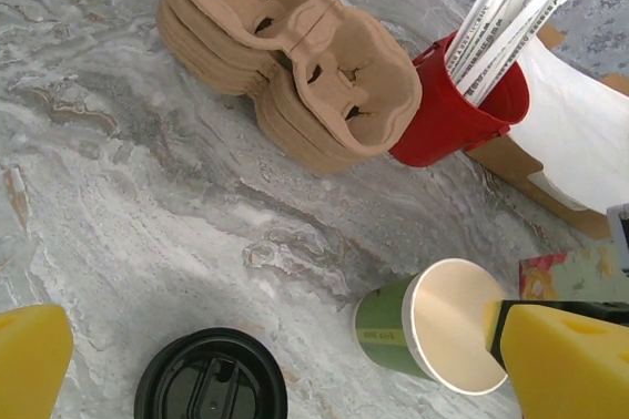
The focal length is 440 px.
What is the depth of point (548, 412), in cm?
7.8
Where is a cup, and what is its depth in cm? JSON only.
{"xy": [413, 337], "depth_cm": 27.8}
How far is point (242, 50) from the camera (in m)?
0.31
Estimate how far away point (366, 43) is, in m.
0.35
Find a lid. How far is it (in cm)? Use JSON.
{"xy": [210, 386], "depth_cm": 28.5}
